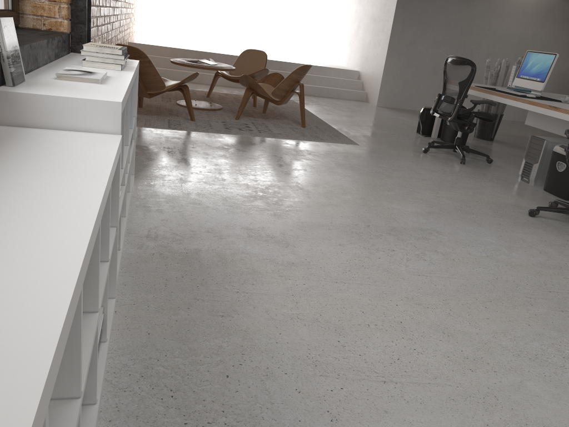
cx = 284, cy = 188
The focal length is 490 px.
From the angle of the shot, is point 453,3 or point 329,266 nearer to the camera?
point 329,266

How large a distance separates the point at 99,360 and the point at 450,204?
299 centimetres

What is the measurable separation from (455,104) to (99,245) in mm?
4790

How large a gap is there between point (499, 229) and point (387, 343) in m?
1.87

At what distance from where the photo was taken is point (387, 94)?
8999 mm

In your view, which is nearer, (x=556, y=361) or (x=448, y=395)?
(x=448, y=395)

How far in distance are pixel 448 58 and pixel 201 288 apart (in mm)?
4420

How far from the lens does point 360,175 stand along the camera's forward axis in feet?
14.0

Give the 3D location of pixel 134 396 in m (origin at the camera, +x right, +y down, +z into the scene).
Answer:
(-0.46, 0.63, 1.50)

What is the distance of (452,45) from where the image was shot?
8.98 m

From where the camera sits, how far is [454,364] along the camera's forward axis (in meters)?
1.88

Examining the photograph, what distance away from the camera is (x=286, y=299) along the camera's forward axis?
84.8 inches

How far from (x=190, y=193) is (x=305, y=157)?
162 centimetres

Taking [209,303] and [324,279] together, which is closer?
[209,303]

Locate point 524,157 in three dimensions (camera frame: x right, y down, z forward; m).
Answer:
(2.39, -0.31, 4.90)

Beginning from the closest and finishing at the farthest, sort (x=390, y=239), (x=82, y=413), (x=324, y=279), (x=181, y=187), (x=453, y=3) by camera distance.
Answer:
(x=82, y=413) → (x=324, y=279) → (x=390, y=239) → (x=181, y=187) → (x=453, y=3)

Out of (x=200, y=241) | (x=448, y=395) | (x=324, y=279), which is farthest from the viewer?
(x=200, y=241)

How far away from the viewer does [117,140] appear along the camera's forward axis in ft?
5.46

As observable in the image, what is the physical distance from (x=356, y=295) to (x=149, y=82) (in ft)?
12.0

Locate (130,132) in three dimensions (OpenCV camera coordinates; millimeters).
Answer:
(-873, -317, 2787)

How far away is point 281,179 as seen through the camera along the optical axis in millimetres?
3841

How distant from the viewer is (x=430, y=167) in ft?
16.3

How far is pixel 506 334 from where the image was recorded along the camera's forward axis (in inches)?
83.8
